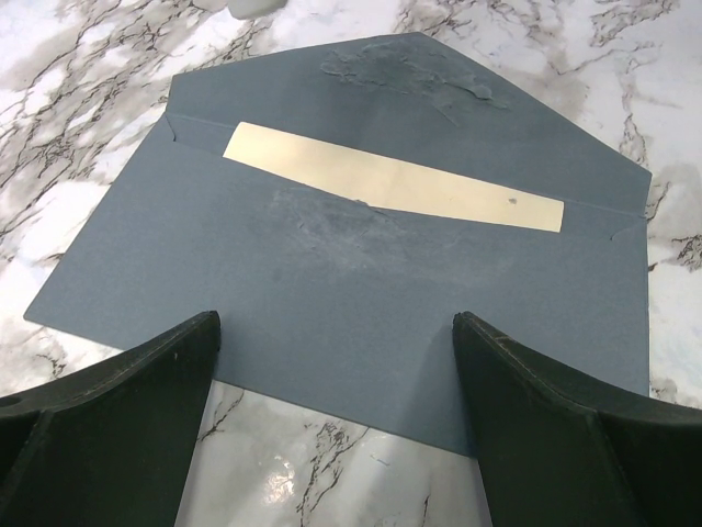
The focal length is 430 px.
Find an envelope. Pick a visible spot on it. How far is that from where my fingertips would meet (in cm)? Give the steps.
Where the fingertips would meet: pixel (335, 323), depth: about 14.9 cm
Envelope: pixel (337, 293), depth: about 15.8 cm
Forward = object depth - fingertip depth = 15.8 - 14.9 = 0.9 cm
Right of the fingertips: about 0.0 cm
Down from the fingertips: about -1.0 cm
Total distance = sqrt(forward^2 + right^2 + down^2) = sqrt(0.9^2 + 0.0^2 + (-1.0)^2) = 1.3 cm
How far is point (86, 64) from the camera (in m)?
0.224
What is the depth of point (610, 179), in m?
0.178
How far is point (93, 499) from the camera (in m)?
0.077
